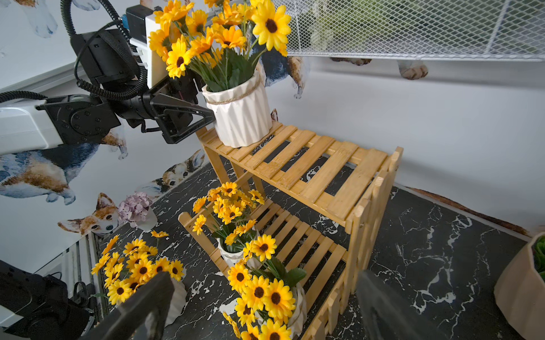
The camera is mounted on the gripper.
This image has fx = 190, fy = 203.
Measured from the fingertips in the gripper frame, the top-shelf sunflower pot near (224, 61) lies 51 millimetres to the left, 96 millimetres up and 199 millimetres forward.
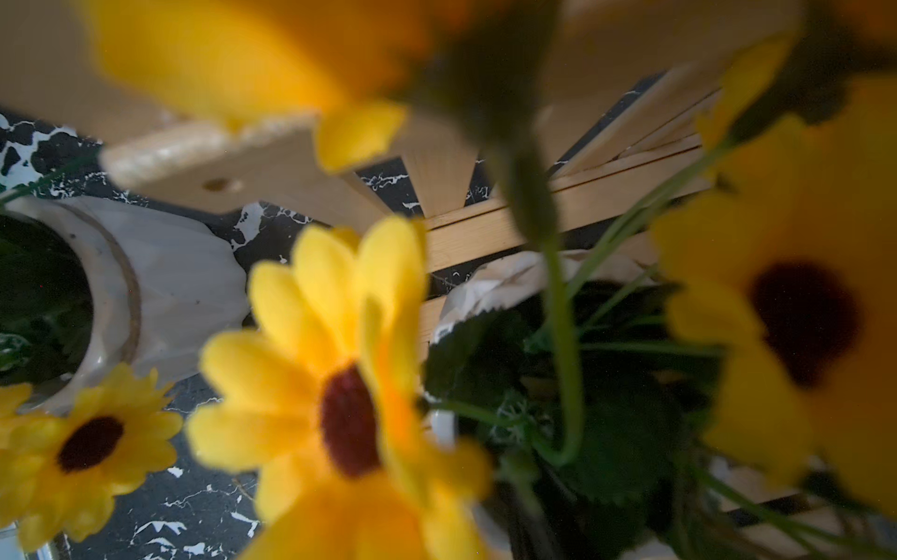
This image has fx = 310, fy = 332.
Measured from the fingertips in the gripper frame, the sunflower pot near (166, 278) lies 118 millimetres to the left, 29 millimetres up and 59 millimetres forward.
